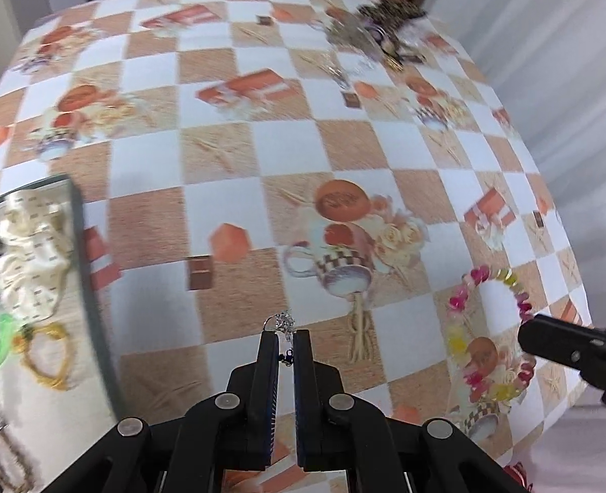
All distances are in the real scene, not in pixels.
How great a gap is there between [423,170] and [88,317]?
1.094ft

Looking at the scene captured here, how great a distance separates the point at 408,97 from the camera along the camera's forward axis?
0.356 meters

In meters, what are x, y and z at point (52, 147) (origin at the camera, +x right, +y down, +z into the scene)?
(-0.240, -0.100, 0.221)

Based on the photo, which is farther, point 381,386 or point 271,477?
point 381,386

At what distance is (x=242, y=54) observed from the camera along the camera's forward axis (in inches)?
12.27

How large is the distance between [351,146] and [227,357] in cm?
22.4

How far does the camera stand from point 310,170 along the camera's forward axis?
10.89 inches

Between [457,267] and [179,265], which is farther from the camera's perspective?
[457,267]

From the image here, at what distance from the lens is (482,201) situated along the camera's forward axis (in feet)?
1.077

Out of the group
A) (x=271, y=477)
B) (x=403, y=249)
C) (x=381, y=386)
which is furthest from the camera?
(x=403, y=249)

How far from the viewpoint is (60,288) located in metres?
0.180

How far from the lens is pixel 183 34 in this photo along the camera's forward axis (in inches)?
11.96

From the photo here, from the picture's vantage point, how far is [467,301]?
10.80 inches

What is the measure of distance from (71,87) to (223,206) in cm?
24.2

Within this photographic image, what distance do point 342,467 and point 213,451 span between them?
0.109ft

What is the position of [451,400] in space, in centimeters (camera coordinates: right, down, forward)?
(13.6, 13.6, 23.7)

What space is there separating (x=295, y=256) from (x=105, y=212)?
0.530 ft

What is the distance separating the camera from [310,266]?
246mm

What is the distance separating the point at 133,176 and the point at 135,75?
13.8 centimetres

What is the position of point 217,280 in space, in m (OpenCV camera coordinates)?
(-0.063, 0.025, 0.224)

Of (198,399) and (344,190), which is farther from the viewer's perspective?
(344,190)

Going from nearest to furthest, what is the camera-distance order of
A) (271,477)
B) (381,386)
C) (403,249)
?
(271,477) < (381,386) < (403,249)

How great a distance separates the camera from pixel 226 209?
9.62 inches
